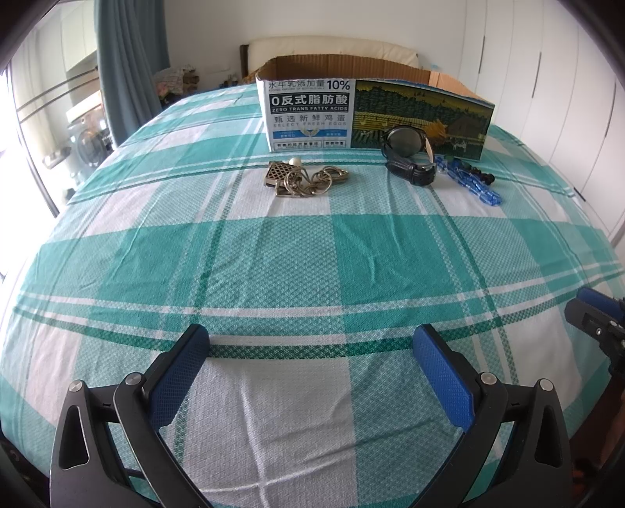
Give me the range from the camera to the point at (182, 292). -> 12.6 cm
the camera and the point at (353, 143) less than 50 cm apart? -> Yes
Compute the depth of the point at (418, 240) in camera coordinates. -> 15.2 cm
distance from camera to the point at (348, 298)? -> 12.5 cm
